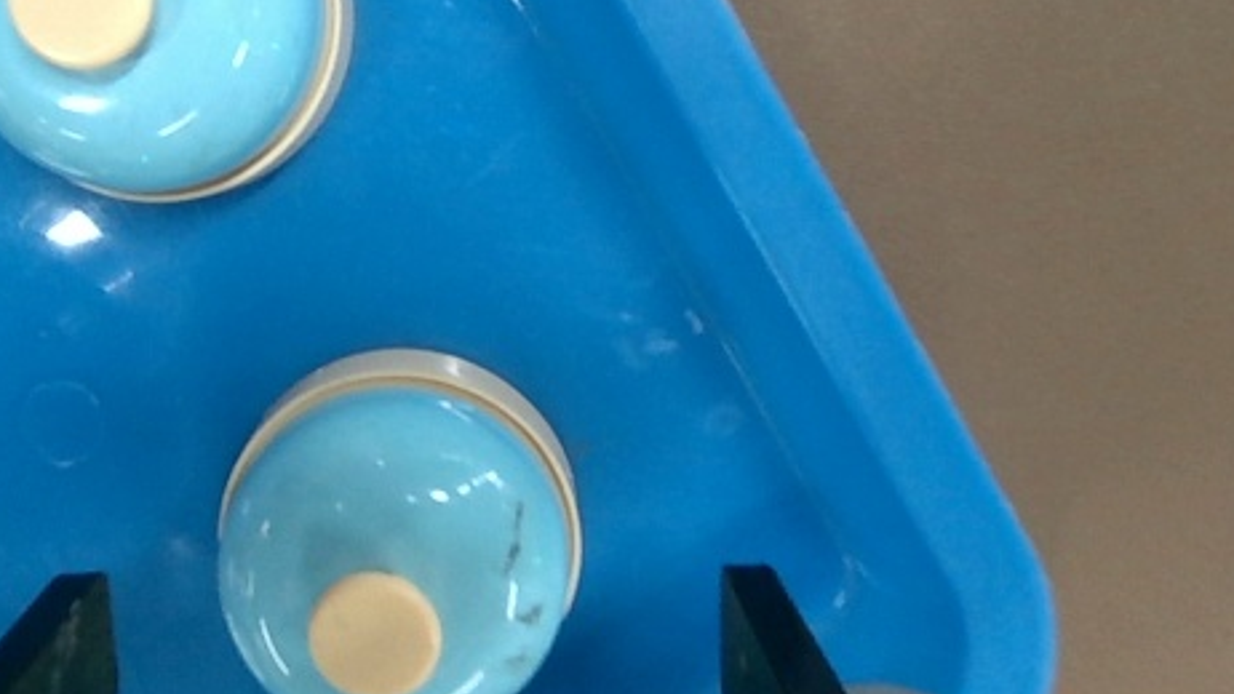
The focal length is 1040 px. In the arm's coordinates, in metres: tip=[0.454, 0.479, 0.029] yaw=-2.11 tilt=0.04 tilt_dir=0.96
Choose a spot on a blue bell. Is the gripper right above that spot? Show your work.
Blue bell: pixel (393, 545)
Where the gripper would land: (415, 588)
Gap right in the image ≈ -0.002 m
Gap up in the image ≈ 0.009 m
Image right, in the arm's axes = (cos(yaw), sin(yaw)) = (cos(-2.11), sin(-2.11)) = (-0.513, -0.858)
Image up, in the arm's axes = (-sin(yaw), cos(yaw)) = (0.858, -0.513)
Move = gap right × image right + gap up × image up = -0.002 × (-0.513, -0.858) + 0.009 × (0.858, -0.513) = (0.009, -0.003) m
New position = tip + move = (0.454, 0.479) + (0.009, -0.003) = (0.463, 0.476) m
Length of the move = √(0.009² + (-0.003)²) = 0.009 m
Lined up (within 0.02 m)? 0.009 < 0.02, so yes
